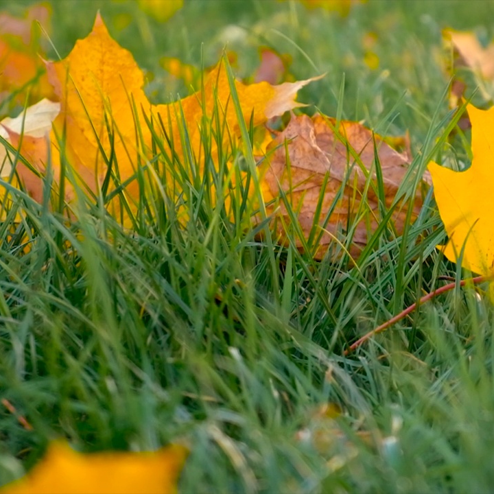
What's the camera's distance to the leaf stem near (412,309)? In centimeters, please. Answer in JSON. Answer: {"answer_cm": 46.4}
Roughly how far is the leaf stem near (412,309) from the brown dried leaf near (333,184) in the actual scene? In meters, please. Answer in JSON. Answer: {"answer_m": 0.077}
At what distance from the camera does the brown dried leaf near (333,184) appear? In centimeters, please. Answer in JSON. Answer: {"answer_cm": 51.8}
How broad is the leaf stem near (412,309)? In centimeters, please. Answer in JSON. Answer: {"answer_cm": 0.2}
